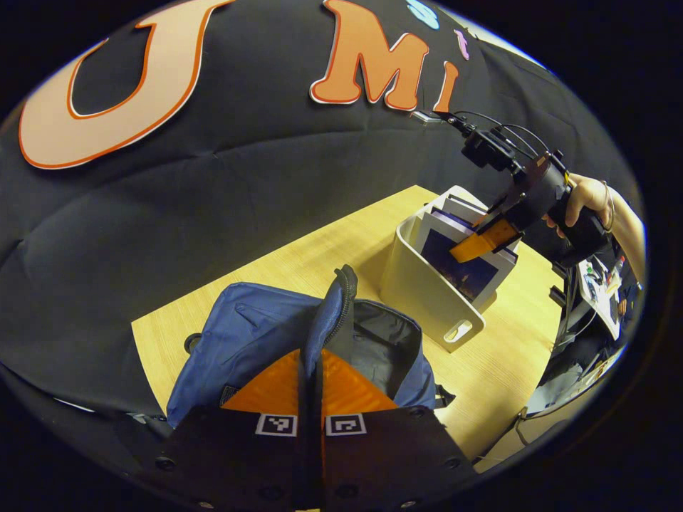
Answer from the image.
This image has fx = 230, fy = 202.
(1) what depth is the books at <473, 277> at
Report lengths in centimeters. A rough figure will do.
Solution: That's 32 centimeters.
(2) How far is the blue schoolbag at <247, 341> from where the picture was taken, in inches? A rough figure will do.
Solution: I'd estimate 12 inches.
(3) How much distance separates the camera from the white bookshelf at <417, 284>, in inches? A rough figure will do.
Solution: Its depth is about 15 inches.
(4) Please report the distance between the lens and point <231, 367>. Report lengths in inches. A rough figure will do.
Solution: Approximately 10 inches.
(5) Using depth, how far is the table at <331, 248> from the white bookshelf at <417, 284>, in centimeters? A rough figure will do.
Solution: It comes to 27 centimeters.
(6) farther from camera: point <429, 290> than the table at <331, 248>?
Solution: No.
